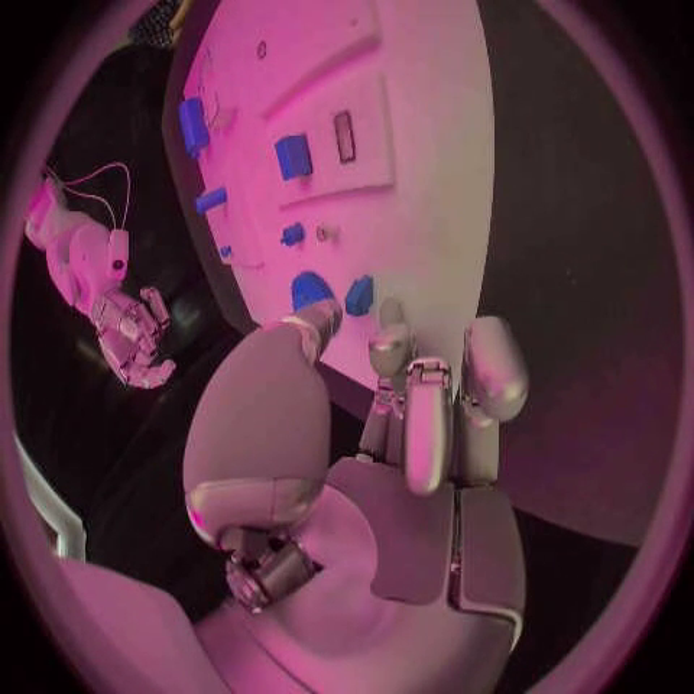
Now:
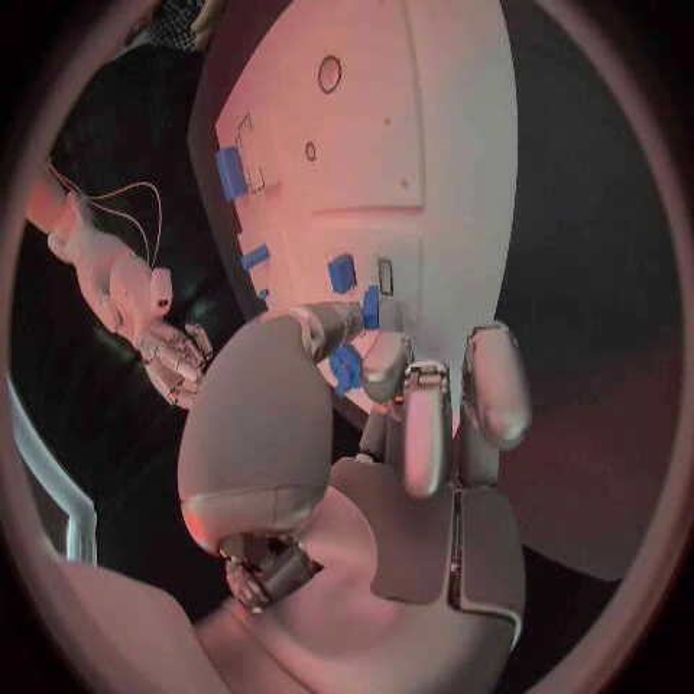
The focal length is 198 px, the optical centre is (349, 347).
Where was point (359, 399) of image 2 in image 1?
[334, 360]
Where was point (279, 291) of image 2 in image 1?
[240, 240]
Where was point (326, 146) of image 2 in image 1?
[276, 39]
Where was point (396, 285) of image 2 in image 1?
[357, 146]
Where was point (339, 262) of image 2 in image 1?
[287, 141]
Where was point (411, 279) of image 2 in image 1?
[374, 130]
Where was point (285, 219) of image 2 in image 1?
[241, 145]
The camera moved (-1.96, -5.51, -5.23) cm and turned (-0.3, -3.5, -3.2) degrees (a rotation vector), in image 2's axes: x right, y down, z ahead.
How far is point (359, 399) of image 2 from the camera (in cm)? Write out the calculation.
In image 1: (334, 360)
Lens distortion: too large to triangulate
Depth by eye ≈ 30.7 cm
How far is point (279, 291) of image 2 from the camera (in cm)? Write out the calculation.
In image 1: (240, 240)
Lens distortion: too large to triangulate
Depth by eye ≈ 29.4 cm
